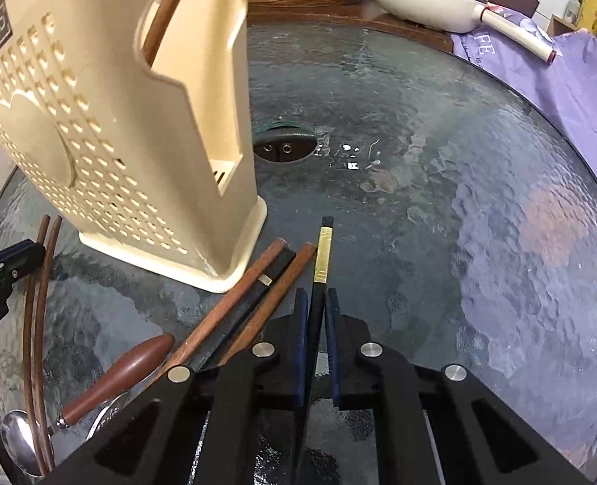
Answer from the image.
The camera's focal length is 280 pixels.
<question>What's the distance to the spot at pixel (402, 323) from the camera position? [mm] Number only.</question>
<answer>129</answer>
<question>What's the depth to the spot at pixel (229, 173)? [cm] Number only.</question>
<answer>10.4</answer>
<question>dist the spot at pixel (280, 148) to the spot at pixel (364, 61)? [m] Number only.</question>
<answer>0.209</answer>
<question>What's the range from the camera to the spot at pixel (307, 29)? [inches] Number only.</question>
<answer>14.4</answer>
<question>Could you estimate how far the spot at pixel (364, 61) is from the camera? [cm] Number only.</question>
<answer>28.9</answer>
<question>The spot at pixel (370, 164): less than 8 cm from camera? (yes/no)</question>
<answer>No.</answer>
